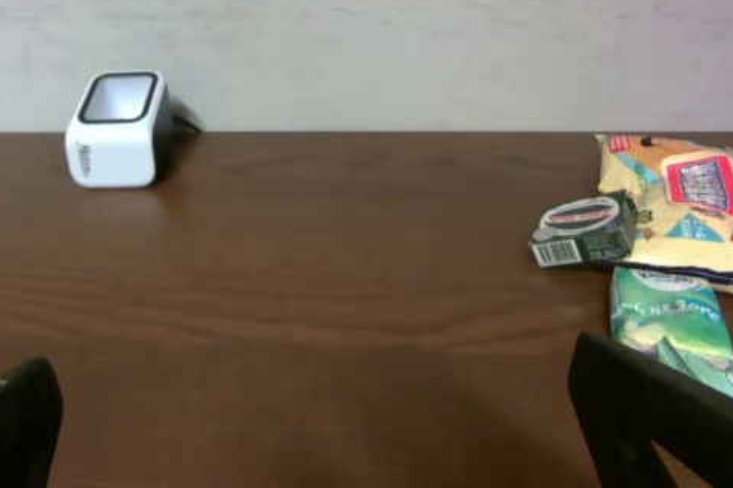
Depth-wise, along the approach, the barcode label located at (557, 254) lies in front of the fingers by two hundred forty-five millimetres.
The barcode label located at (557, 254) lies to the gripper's right.
